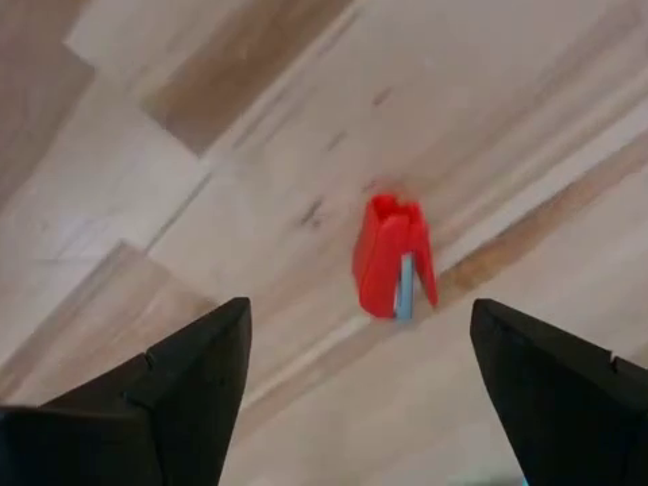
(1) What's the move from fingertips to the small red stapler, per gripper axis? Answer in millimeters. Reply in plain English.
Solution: It needs 12 millimeters right, 8 millimeters up and 28 millimeters forward.
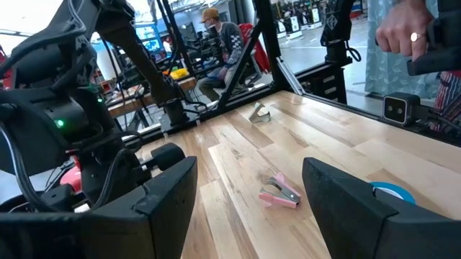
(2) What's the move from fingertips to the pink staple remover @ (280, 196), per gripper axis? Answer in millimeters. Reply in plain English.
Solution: It needs 57 millimeters right, 140 millimeters down and 177 millimeters forward.
